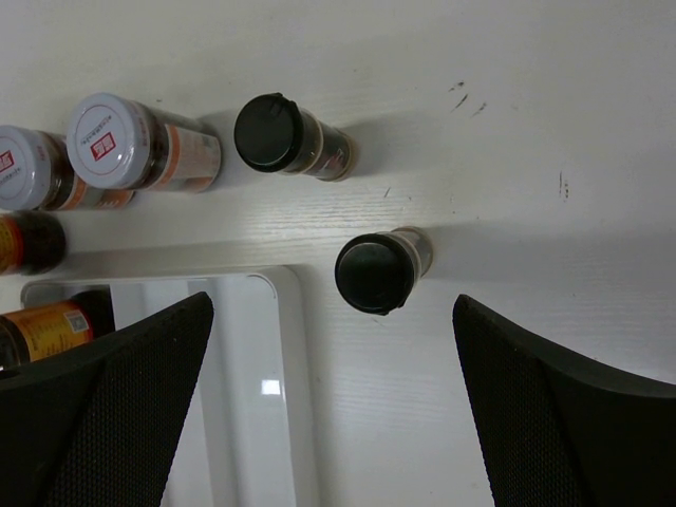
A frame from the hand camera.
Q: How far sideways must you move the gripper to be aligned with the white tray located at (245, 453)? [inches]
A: left 3.3in
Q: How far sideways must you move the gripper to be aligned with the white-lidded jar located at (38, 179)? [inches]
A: left 8.4in
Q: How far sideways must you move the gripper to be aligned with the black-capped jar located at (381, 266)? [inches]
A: right 0.9in
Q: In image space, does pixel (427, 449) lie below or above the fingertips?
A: below
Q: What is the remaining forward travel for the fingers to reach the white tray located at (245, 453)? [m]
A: 0.014m
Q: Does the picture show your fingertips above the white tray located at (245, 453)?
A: yes
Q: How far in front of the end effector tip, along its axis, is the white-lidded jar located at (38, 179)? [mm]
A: 142mm
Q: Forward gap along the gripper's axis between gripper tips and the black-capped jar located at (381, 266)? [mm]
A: 44mm
